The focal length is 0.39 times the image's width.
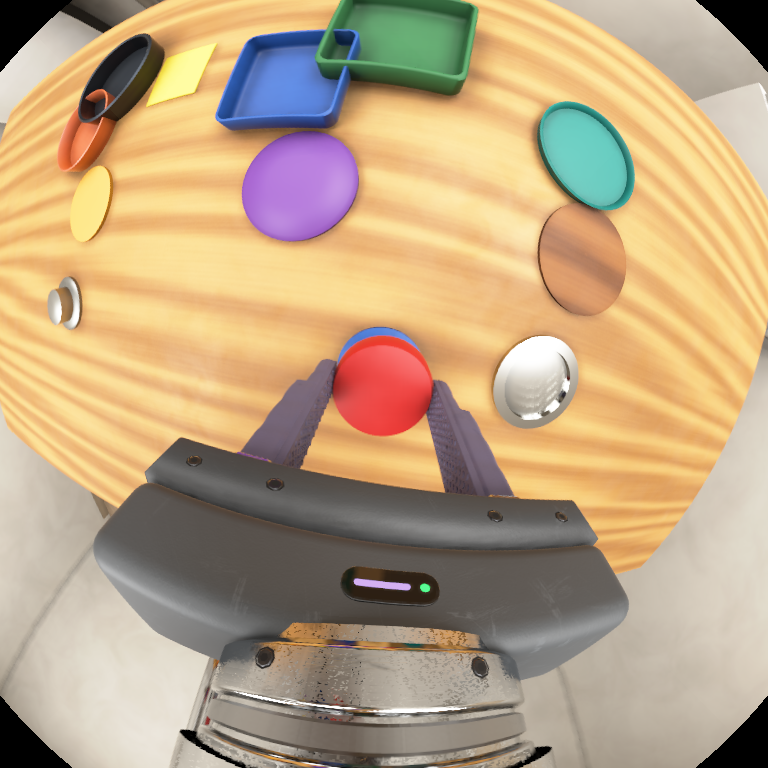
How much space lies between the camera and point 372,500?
2.79 inches

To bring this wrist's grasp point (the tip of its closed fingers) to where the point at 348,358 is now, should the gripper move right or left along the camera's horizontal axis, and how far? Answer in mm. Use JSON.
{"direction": "left", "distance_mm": 21}

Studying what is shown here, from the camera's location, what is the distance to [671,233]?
179 mm

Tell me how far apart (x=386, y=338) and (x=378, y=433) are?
0.212 feet

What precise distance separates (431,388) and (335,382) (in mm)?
62

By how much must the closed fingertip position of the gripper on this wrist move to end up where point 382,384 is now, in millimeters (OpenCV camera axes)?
(0, -1, -21)

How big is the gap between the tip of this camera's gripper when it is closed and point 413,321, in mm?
58

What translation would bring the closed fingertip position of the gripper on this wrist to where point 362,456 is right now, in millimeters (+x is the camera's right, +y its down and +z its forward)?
(-19, 67, 66)

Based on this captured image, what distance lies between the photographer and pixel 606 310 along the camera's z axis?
0.217 meters

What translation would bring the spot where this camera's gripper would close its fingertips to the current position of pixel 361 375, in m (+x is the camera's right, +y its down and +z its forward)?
(-0.013, -0.007, -0.023)

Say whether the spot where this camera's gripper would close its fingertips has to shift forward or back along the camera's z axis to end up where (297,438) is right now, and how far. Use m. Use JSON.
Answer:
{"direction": "back", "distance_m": 0.097}

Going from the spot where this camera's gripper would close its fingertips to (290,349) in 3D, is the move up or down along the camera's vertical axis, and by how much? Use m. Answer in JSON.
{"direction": "up", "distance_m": 0.030}

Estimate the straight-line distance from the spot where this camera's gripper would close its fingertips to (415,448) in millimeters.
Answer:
90

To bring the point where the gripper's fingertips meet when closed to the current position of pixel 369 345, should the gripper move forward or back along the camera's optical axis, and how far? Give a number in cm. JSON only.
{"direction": "back", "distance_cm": 2.6}

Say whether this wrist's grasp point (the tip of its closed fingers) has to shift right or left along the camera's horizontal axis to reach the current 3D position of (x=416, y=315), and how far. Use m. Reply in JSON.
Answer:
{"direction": "right", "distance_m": 0.026}

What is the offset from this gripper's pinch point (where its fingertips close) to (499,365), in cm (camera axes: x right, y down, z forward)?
(9.7, -1.7, 2.6)

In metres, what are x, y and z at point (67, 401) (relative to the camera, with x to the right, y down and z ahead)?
(-0.476, 0.026, 0.265)

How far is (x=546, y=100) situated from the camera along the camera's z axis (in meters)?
0.147

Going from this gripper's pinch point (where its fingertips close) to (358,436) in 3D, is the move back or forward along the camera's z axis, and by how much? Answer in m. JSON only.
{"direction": "forward", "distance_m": 0.058}
